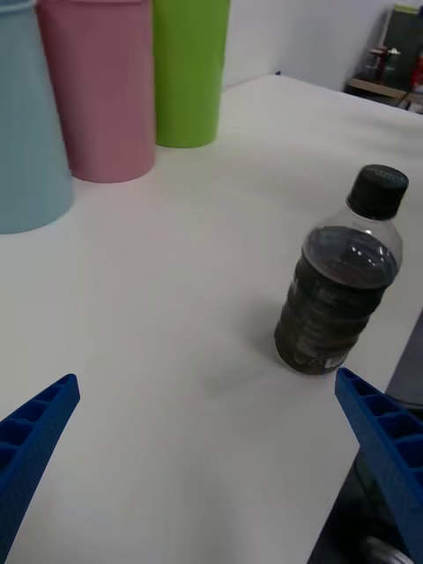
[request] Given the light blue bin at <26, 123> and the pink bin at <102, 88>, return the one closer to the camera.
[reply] the light blue bin
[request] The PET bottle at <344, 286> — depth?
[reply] 9.3 inches
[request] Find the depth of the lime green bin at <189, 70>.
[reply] 21.1 inches
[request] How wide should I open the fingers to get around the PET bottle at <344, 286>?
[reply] 2.6 inches
